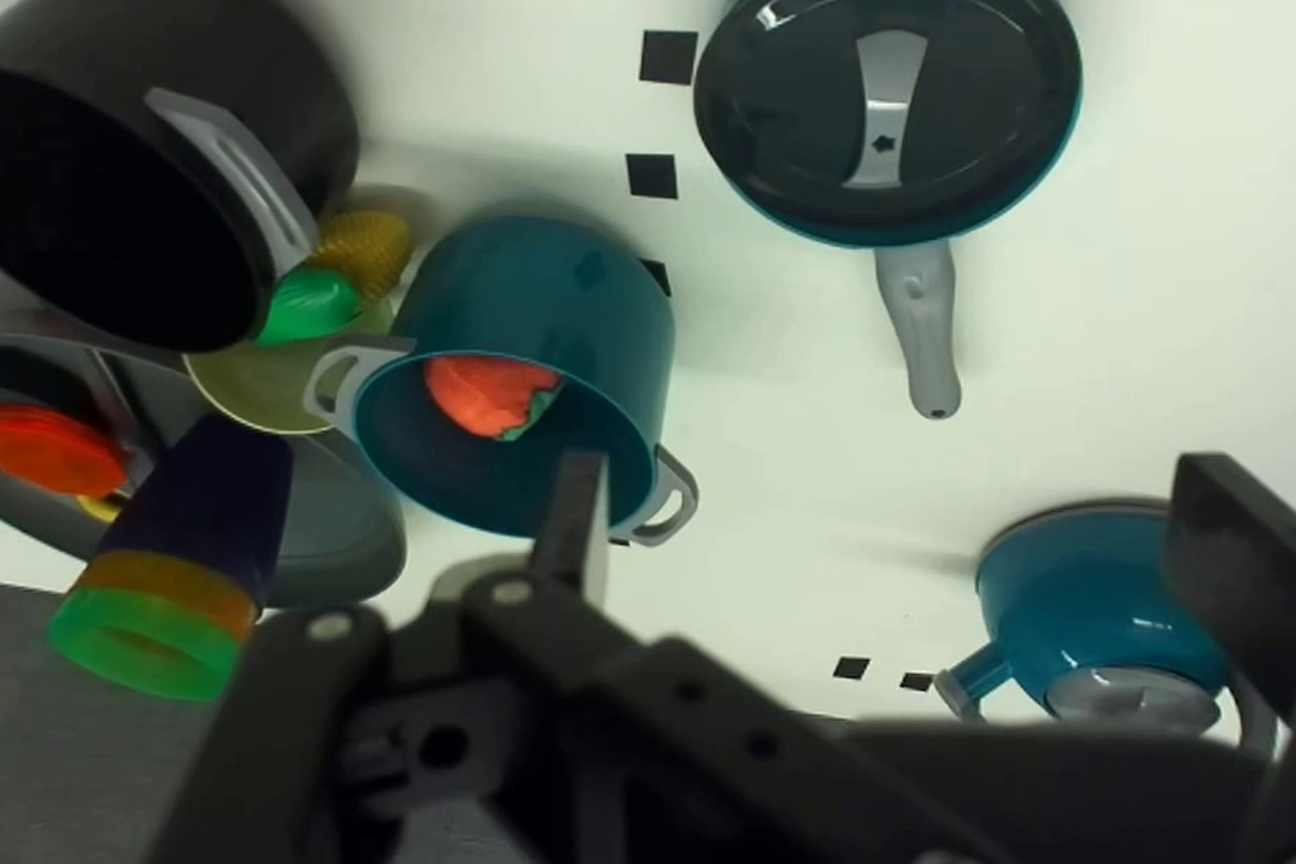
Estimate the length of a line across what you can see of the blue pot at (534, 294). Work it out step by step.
Physical size ≈ 12.9 cm
Edges: (438, 512), (651, 276)
Size in pixels = √((651 − 438)² + (512 − 276)²) = 318 px
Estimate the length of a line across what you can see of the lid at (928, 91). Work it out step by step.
Physical size ≈ 11.3 cm
Edges: (696, 100), (1079, 86)
Size in pixels = √((1079 − 696)² + (100 − 86)²) = 383 px
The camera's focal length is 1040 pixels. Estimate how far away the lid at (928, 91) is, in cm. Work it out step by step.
Depth = focal length × physical size ÷ size in pixels = 1040 × 11.3 ÷ 383 = 30.7 cm
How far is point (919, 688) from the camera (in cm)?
66.6
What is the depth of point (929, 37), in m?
0.301
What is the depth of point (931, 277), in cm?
37.0
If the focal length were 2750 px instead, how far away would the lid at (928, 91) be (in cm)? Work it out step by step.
Depth = focal length × physical size ÷ size in pixels = 2750 × 11.3 ÷ 383 = 81.1 cm
